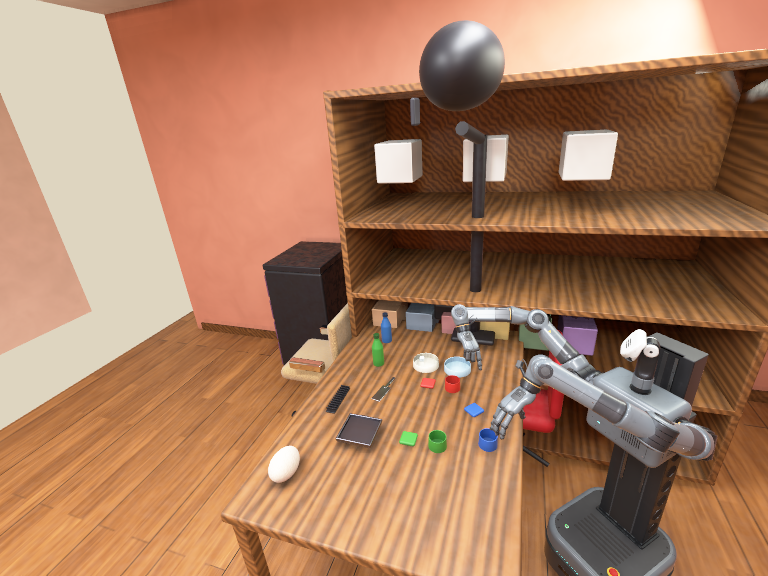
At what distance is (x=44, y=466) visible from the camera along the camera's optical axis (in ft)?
8.936

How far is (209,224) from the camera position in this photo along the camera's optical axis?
3781 millimetres

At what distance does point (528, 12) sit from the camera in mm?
2347

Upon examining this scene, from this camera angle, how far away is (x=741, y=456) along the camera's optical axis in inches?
95.26

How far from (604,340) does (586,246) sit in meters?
0.657

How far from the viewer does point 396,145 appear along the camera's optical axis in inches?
85.11

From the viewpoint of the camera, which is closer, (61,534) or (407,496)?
(407,496)

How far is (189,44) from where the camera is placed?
3.101 m

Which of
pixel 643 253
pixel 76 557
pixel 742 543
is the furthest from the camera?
pixel 643 253

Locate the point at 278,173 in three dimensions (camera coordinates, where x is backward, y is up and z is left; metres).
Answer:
(-3.320, 0.978, 0.901)

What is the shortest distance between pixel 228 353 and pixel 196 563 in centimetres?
210.9

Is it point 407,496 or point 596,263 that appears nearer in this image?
point 407,496

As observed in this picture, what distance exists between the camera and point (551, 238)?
109.02 inches

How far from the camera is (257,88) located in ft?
10.080

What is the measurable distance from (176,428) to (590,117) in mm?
3623

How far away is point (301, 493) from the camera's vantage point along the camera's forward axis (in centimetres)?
152.0

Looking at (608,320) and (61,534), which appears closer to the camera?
(61,534)

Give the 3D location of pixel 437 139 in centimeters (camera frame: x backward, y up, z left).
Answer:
(-273.9, 104.7, -37.7)

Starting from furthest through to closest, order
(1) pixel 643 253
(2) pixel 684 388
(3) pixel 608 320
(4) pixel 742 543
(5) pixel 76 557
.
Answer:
1. (3) pixel 608 320
2. (1) pixel 643 253
3. (5) pixel 76 557
4. (4) pixel 742 543
5. (2) pixel 684 388

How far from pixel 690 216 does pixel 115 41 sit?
4.386 meters

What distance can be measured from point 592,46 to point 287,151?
225.0cm

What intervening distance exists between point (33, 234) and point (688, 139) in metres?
6.158

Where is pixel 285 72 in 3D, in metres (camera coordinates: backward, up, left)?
(-2.952, 1.637, 0.748)
